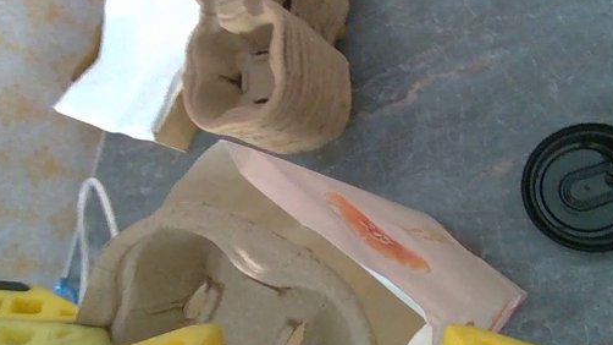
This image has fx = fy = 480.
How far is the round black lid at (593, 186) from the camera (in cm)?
33.1
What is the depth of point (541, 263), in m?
0.377
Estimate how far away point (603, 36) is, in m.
0.392
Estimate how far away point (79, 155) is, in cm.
72.8
